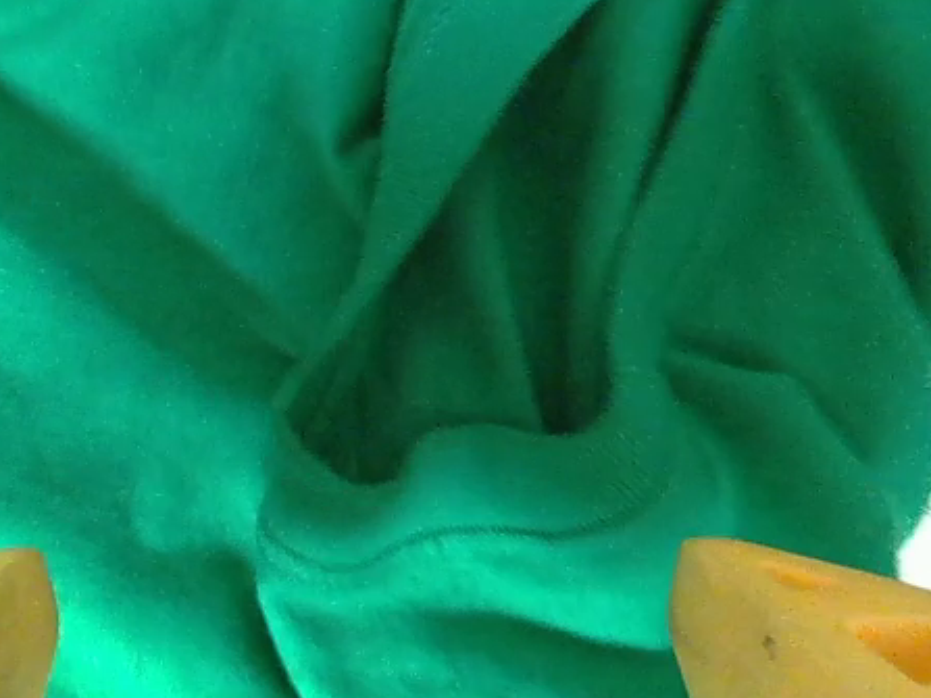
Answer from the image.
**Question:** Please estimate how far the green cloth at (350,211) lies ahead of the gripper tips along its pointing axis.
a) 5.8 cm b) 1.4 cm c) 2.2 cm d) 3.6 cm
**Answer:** a) 5.8 cm

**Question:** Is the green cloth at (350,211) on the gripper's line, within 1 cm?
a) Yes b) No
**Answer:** b) No

